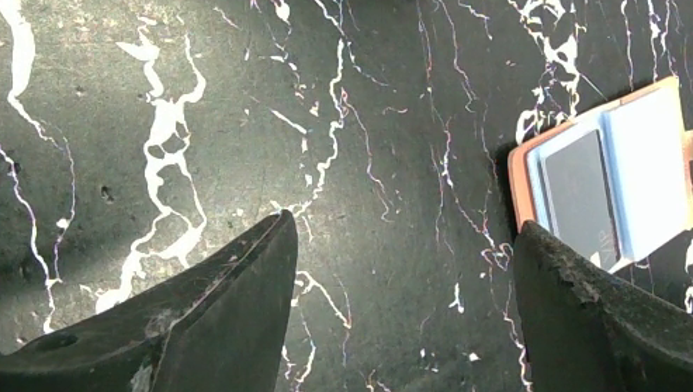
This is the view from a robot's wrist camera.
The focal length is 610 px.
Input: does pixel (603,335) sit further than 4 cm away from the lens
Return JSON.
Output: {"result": true}
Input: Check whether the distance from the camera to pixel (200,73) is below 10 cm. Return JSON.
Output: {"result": false}
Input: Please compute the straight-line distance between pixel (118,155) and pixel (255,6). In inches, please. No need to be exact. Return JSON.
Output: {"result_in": 3}
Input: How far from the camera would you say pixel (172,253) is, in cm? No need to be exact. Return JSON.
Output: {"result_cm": 23}
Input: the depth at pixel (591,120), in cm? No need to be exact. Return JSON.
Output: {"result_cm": 34}
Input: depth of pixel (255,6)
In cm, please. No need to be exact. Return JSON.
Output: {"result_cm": 24}
